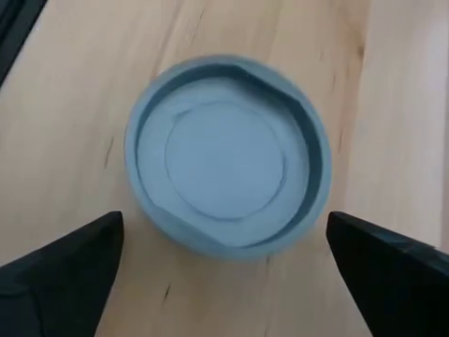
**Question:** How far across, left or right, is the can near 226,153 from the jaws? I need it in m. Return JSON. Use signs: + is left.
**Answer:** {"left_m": 0.002}

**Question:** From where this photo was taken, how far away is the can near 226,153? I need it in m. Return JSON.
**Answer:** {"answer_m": 0.100}

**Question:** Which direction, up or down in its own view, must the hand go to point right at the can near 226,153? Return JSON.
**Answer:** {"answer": "up"}

